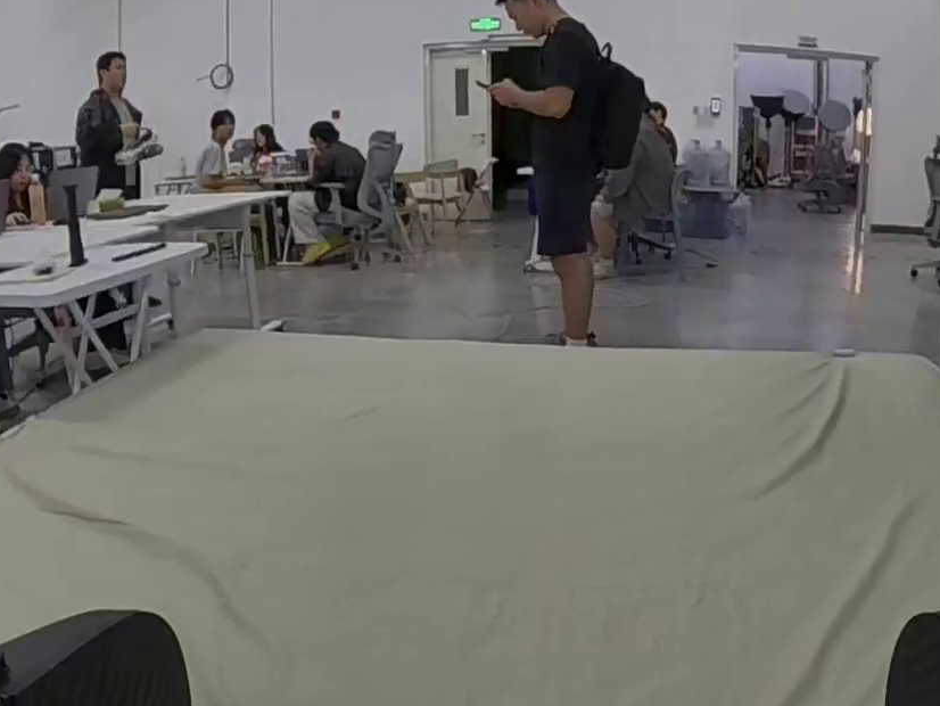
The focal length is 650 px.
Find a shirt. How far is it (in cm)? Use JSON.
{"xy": [562, 145], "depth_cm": 244.6}
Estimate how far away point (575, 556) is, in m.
0.764
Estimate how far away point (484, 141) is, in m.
7.194
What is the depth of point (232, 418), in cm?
113.4
